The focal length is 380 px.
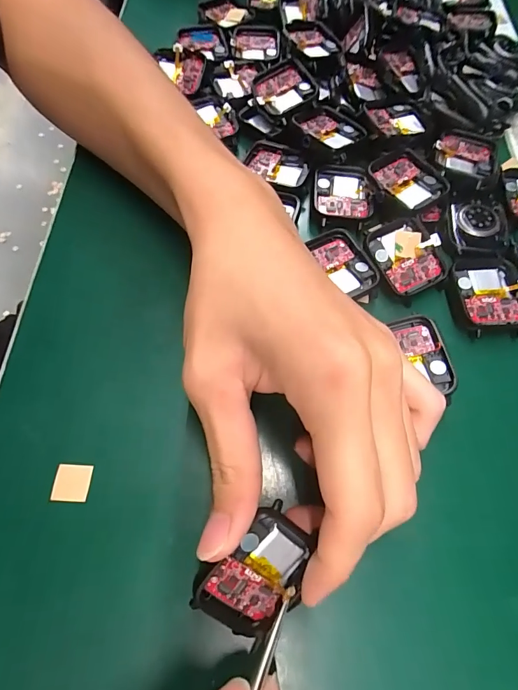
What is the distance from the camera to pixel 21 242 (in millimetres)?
1166

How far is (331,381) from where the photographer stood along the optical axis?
0.383ft

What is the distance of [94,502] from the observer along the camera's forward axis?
6.74 inches

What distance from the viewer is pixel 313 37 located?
28.2 centimetres

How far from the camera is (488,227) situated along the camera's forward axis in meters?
0.222

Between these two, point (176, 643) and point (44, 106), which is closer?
point (176, 643)

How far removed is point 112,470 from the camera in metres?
0.177

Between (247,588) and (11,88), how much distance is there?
181.7 cm

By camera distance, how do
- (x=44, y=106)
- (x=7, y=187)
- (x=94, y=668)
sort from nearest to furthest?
(x=94, y=668)
(x=44, y=106)
(x=7, y=187)

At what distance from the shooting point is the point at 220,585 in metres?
0.139

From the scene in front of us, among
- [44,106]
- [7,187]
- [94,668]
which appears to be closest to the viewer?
[94,668]

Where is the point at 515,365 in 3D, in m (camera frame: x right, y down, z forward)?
(0.142, 0.012, 0.208)

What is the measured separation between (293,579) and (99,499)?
0.092m

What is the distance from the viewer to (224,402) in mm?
142

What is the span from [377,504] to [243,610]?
0.070 metres

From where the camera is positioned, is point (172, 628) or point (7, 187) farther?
point (7, 187)

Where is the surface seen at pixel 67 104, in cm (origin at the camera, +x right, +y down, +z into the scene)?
(-11.4, -14.3, 22.9)

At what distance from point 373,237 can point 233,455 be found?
14.7 cm

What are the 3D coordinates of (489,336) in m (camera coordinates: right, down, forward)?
(0.123, -0.005, 0.201)

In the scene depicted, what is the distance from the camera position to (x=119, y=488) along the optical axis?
0.176 m

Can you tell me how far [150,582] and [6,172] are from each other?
5.389 ft

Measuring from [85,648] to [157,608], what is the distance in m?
0.029
